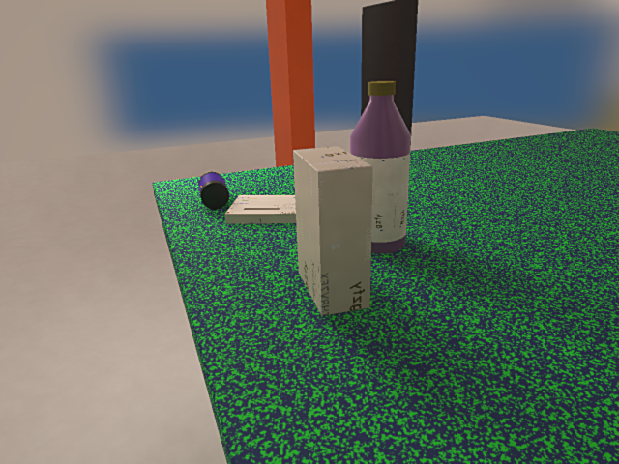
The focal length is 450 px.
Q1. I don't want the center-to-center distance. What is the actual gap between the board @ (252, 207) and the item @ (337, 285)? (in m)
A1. about 0.15 m

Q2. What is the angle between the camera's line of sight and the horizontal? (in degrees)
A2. about 22 degrees

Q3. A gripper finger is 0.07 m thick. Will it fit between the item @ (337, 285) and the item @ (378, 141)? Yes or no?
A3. no

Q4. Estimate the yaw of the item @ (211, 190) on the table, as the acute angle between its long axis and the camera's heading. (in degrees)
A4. about 15 degrees

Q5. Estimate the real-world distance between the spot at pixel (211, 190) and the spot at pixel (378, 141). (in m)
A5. about 0.31 m

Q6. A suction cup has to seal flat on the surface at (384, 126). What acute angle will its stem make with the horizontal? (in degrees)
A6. about 30 degrees

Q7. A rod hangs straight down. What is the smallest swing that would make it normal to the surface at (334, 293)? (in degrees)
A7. about 90 degrees

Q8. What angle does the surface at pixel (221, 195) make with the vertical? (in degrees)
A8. about 0 degrees

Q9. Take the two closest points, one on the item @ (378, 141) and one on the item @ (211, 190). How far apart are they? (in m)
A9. about 0.23 m

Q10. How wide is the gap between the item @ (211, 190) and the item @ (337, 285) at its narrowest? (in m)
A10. about 0.26 m

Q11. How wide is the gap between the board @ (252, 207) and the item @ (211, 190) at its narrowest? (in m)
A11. about 0.01 m

